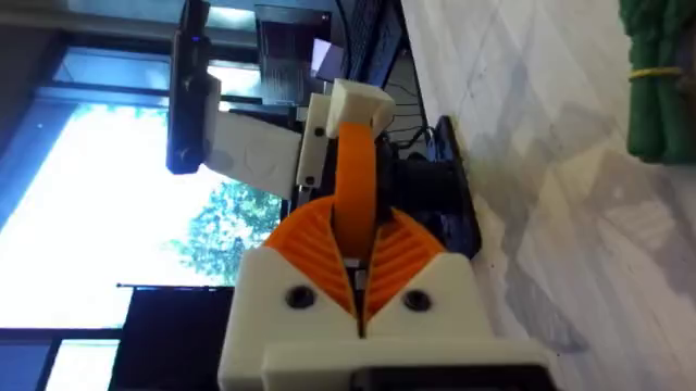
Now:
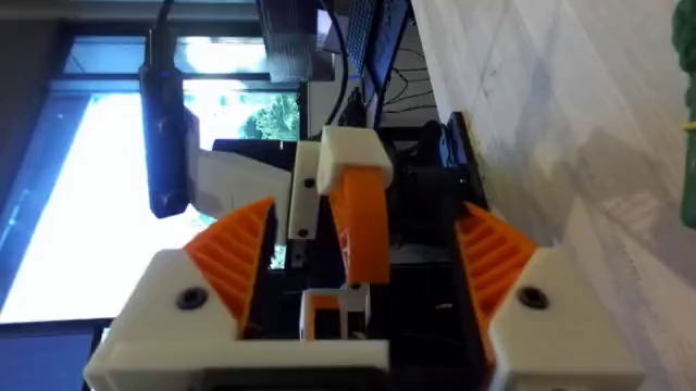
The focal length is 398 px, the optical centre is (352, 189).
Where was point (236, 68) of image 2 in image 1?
[229, 91]
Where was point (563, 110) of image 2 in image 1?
[538, 96]
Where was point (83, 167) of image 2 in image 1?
[61, 175]
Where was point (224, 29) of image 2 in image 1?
[221, 54]
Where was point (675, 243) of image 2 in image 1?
[624, 185]
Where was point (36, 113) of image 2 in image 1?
[19, 117]
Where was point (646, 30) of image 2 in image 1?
[603, 22]
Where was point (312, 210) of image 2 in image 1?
[320, 161]
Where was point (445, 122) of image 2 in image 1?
[433, 125]
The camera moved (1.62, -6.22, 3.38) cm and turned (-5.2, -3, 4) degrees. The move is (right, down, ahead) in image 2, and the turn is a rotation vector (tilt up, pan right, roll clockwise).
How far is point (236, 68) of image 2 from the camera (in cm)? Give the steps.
In image 1: (229, 91)
Lens distortion: small
Without the rotation = (229, 91) rotated by (5.2, 3, -4) degrees = (241, 62)
Disparity in y = 62 - 68 = -6 px, too small to triangulate
Depth by eye ≈ 318.3 cm
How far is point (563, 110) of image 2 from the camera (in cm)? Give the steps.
In image 1: (538, 96)
Lens distortion: small
Without the rotation = (538, 96) rotated by (5.2, 3, -4) degrees = (561, 40)
Disparity in y = 40 - 110 = -70 px
Pixels from centre = 40 - 189 = -149 px
Depth = (focal length × move down - pixels from centre × move ahead) / disparity = (398 × (-6.22) - (-149) × 3.38) / (-70) = (-2475.56 - (-503.62)) / (-70) = -1971.94 / (-70) = 28.2 cm
